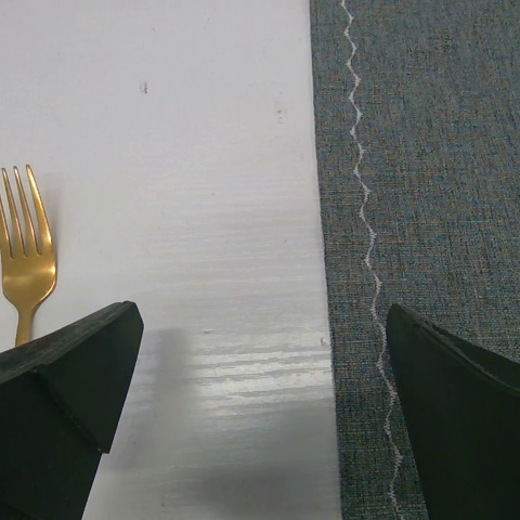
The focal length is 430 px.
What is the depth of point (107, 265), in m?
0.19
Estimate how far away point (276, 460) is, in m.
0.16
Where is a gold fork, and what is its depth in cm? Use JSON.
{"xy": [29, 268], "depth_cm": 18.8}
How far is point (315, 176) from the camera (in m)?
0.20
